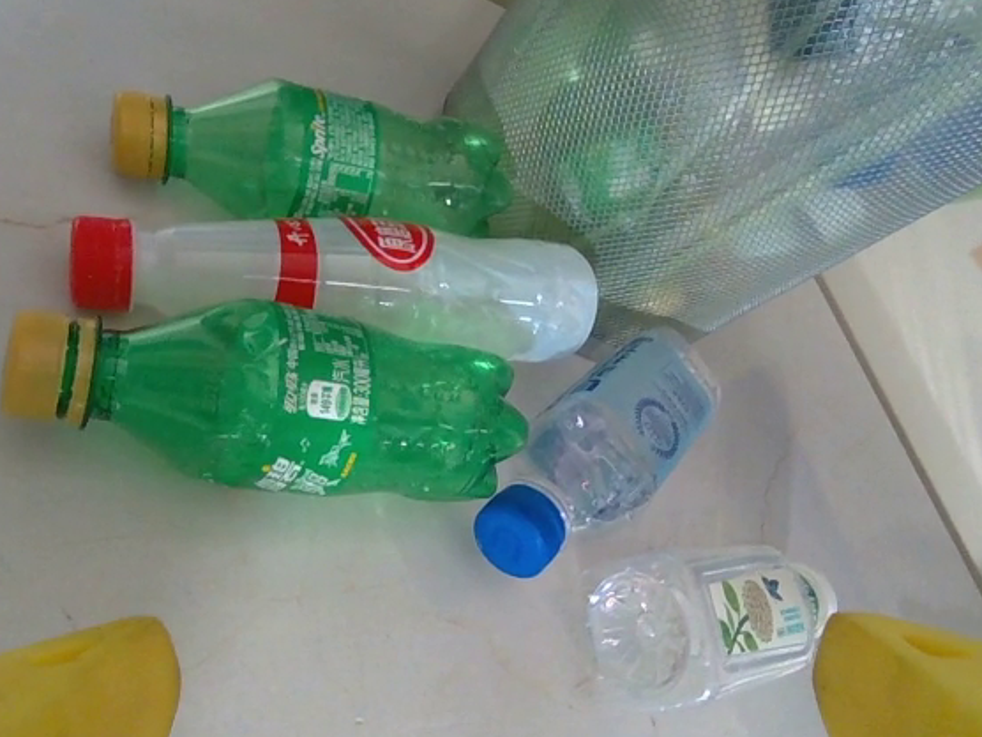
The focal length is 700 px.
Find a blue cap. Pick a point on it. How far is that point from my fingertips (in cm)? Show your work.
Where the fingertips would meet: at (494, 651), depth ≈ 9.4 cm
Blue cap: at (520, 527), depth ≈ 25.0 cm
Ahead = object depth - fingertip depth = 25.0 - 9.4 = 15.6 cm
Right of the fingertips ≈ 1.2 cm
Down from the fingertips ≈ 1.3 cm
Distance = sqrt(ahead^2 + right^2 + down^2) = sqrt(15.6^2 + 1.2^2 + 1.3^2) = 15.7 cm
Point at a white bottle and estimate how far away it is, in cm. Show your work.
Position in the image: (514, 297)
Edges: (71, 245), (595, 307)
Size in pixels = sqrt((595 - 71)^2 + (307 - 245)^2) = 528 px
Real size ≈ 20.0 cm
Distance from the camera = focal length * real size / size in pixels = 700 * 20.0 / 528 = 26.5 cm
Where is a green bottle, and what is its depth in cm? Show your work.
Position in the image: (264, 395)
Edges: (6, 369), (524, 421)
Size in pixels = sqrt((524 - 6)^2 + (421 - 369)^2) = 521 px
Real size ≈ 15.9 cm
Distance from the camera = focal length * real size / size in pixels = 700 * 15.9 / 521 = 21.4 cm
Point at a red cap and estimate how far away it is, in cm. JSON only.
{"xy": [99, 239], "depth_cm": 21.9}
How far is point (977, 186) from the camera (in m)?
0.27
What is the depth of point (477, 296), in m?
0.28
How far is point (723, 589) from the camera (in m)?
0.27
